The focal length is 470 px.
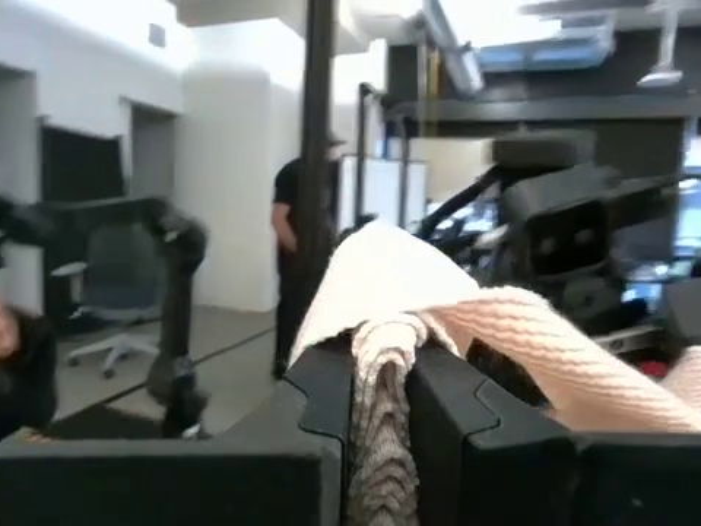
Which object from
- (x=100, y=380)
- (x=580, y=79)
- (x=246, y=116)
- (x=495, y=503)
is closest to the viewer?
(x=495, y=503)

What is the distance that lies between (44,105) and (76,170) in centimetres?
57.0

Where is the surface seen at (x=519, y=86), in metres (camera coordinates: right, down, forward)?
(1.549, -1.620, 4.371)

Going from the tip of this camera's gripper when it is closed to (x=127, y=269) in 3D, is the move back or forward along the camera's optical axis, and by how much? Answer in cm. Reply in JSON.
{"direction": "forward", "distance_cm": 334.5}

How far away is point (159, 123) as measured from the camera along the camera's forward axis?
486.7 centimetres

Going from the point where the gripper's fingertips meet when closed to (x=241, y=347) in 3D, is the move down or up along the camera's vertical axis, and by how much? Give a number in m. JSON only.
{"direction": "down", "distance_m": 0.730}

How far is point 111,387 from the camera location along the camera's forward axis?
123.41 inches

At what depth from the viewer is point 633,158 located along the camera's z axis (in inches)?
165.41

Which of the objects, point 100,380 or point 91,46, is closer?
point 100,380

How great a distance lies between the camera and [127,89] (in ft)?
14.314

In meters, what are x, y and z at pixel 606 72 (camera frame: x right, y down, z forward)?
(2.257, -1.681, 4.190)

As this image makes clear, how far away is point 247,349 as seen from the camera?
162.76 inches

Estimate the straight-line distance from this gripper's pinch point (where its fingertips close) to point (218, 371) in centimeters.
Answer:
370.6

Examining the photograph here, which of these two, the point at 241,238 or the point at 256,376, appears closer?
the point at 256,376

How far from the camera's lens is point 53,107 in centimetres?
374.4

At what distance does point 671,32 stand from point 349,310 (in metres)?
5.081

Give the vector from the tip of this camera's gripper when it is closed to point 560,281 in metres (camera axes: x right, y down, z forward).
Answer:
(0.104, -0.008, 0.145)

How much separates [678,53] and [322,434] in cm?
512.7

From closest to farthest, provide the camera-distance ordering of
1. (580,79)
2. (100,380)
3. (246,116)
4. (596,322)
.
(596,322) < (100,380) < (580,79) < (246,116)

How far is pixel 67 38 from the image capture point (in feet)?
12.433

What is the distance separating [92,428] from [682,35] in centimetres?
524.5

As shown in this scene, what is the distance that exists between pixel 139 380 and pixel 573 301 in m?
3.546

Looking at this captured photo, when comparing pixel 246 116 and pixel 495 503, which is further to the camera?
pixel 246 116

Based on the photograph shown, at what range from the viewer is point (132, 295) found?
3449 mm

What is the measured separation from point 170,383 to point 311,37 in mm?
601

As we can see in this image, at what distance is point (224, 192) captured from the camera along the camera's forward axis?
5.013 meters

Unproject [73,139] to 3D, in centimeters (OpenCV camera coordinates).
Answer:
(-221.4, -98.7, 369.6)
